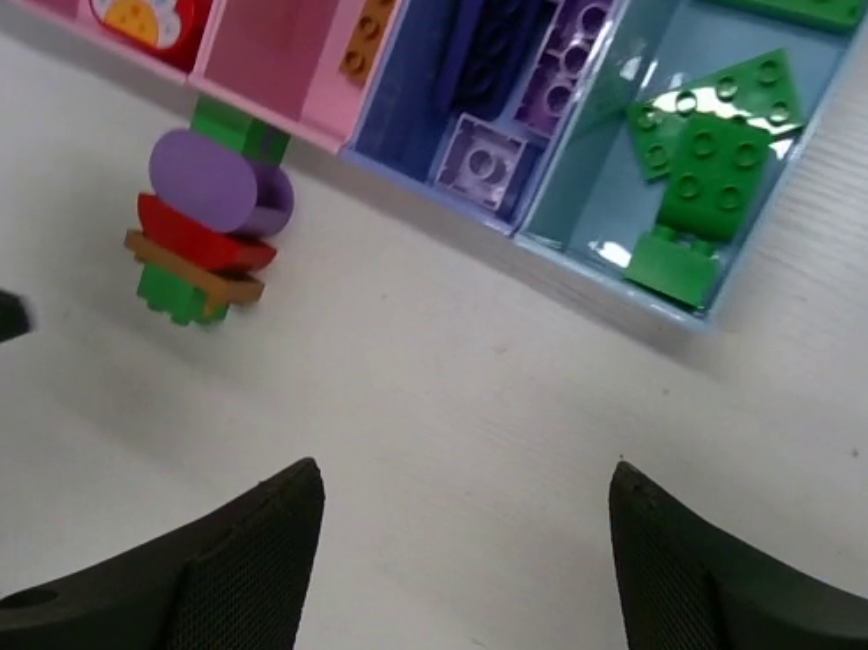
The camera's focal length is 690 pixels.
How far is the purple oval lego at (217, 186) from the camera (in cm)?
32.2
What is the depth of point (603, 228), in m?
0.303
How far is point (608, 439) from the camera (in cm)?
31.9
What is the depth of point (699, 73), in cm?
28.3
